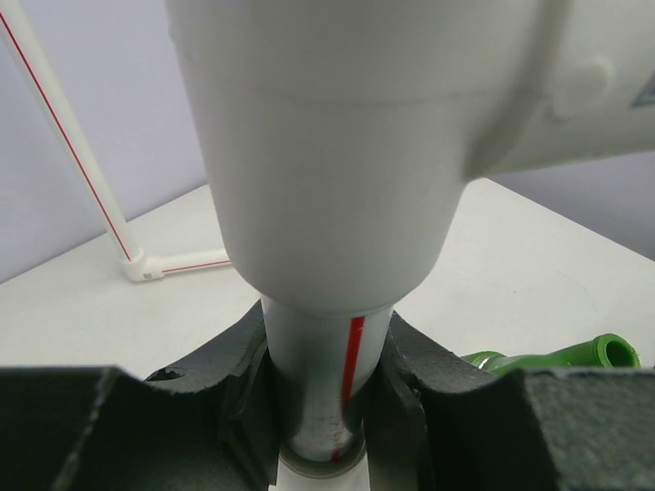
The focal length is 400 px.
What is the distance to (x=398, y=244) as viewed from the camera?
62mm

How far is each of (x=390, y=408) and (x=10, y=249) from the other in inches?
26.07

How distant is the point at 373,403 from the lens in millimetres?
100

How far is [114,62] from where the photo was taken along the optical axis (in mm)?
527

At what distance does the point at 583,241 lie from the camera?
64.6cm

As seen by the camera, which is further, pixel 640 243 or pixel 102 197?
pixel 640 243

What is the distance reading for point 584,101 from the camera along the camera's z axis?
50mm

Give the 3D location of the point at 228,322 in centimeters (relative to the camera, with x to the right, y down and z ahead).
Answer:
(-13.5, 9.2, 52.0)

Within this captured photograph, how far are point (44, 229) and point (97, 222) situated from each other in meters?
0.07

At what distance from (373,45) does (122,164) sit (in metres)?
0.67

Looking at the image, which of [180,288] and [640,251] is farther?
[640,251]

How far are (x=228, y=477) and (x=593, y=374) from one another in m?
0.06

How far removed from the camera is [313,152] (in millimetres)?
50

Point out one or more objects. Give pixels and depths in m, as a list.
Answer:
- pipe [328, 358]: 0.083 m

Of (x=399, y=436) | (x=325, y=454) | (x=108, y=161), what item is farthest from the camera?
(x=108, y=161)

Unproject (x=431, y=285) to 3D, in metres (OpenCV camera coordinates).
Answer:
(0.140, 0.048, 0.572)

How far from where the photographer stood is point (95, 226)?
62.6cm

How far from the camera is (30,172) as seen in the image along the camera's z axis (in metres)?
0.52
